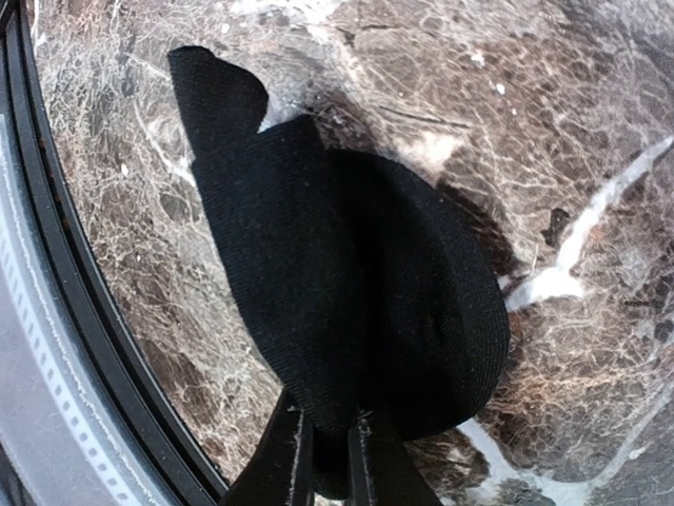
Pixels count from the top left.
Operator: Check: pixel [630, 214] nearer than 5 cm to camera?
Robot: no
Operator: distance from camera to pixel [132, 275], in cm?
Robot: The depth is 12.4 cm.
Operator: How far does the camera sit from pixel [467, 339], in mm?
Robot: The depth is 67 mm.
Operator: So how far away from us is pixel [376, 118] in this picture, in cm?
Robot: I'd estimate 8.1 cm.
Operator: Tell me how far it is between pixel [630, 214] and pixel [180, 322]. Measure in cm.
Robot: Roughly 13.4 cm.
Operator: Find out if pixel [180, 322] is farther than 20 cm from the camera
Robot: no
